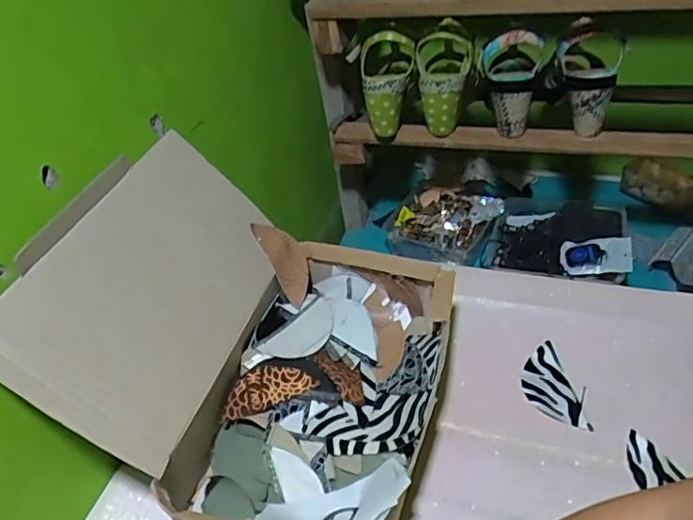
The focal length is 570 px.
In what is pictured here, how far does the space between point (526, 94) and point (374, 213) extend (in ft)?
1.426

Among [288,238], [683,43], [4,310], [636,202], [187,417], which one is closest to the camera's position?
[4,310]

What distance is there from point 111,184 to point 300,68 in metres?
0.460

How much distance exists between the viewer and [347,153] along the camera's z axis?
893 mm

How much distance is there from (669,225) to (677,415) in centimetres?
47.5

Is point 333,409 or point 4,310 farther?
point 333,409

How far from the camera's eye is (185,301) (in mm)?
583

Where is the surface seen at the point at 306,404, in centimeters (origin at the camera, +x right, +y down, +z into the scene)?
(-4.1, 14.9, 58.6)

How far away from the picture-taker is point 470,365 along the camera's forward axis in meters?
0.651

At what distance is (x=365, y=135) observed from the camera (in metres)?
0.865

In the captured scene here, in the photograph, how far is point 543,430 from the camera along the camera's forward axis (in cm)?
58.7

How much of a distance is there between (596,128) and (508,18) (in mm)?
185

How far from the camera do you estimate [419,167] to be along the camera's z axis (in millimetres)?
1182

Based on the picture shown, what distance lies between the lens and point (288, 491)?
1.710 ft

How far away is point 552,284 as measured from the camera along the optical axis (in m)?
0.704

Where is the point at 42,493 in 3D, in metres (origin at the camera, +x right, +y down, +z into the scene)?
(-0.273, 0.210, 0.508)

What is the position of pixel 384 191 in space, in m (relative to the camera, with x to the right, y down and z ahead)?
(0.084, -0.152, 1.250)

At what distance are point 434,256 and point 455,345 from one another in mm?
266

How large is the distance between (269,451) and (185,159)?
0.319 metres

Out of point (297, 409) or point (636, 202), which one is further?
point (636, 202)

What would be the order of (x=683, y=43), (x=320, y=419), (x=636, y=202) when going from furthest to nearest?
(x=636, y=202), (x=683, y=43), (x=320, y=419)

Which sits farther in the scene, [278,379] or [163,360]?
[278,379]

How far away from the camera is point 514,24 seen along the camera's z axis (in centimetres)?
71.4
